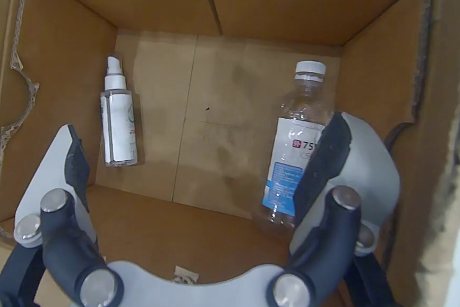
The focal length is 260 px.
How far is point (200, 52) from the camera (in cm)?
33.1
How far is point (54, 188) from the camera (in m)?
0.088
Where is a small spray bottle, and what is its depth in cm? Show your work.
Location: (119, 122)
Edge pixels: (114, 55), (121, 166)
Span in the image = √((121 − 114)² + (166 − 55)²) = 111 px
Physical span ≈ 13.9 cm
Depth = focal length × physical span / span in the image = 260 × 13.9 / 111 = 32.6 cm
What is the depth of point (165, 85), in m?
0.338
